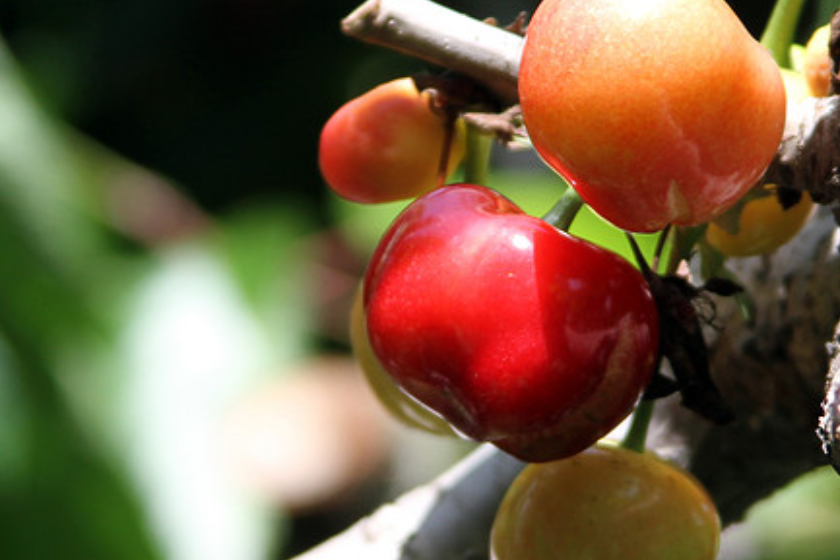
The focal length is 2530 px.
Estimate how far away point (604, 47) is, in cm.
18.3
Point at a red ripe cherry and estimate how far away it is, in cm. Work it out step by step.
Position in the image: (509, 322)
Edges: (379, 245), (637, 402)
Apparent size = sqrt((637 - 379)^2 + (402 - 245)^2) = 302 px
Actual size ≈ 2.3 cm
Distance from the camera = focal length * actual size / apparent size = 2530 * 2.3 / 302 = 19.3 cm
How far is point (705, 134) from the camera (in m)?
0.18
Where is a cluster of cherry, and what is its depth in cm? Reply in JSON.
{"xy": [652, 167], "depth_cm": 18.3}
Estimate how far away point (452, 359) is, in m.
0.19
